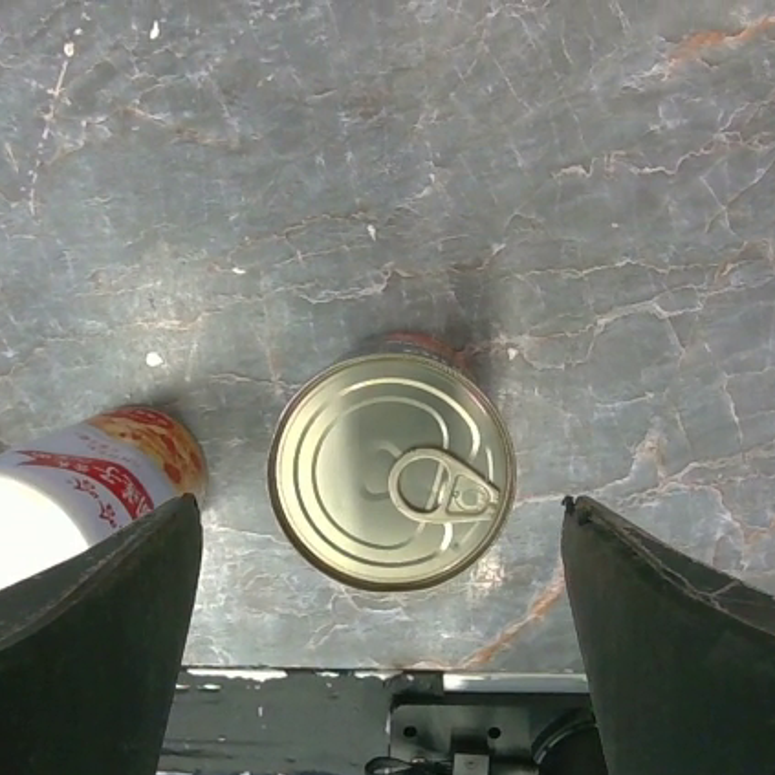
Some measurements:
The gap between the jaw tips and the labelled can @ <391, 477> is about 7 centimeters.
